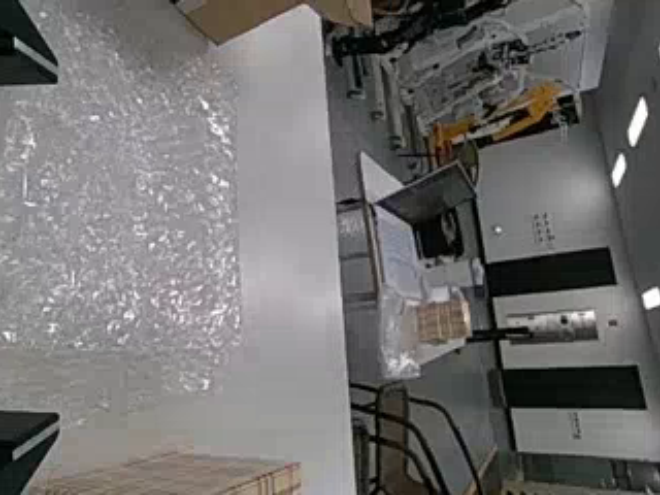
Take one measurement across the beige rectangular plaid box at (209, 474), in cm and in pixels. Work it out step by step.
Actual span ≈ 12.6 cm
Edges: (75, 474), (300, 474)
Apparent span = 300 − 75 = 225 px
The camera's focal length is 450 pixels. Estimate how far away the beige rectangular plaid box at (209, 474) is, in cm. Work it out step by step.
Distance = focal length × actual span ÷ apparent span = 450 × 12.6 ÷ 225 = 25.2 cm
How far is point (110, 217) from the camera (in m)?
0.284
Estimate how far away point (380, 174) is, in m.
1.325
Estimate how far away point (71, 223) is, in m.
0.259
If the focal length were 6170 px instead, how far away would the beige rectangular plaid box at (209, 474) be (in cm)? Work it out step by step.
Distance = focal length × actual span ÷ apparent span = 6170 × 12.6 ÷ 225 = 345.5 cm
